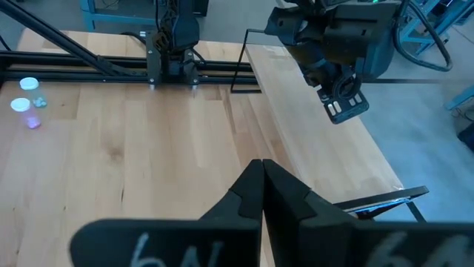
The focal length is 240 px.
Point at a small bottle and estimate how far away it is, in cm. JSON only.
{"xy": [20, 104], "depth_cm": 41.8}
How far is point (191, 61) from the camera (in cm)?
62.1
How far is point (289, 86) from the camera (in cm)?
50.4
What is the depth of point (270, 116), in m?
0.646
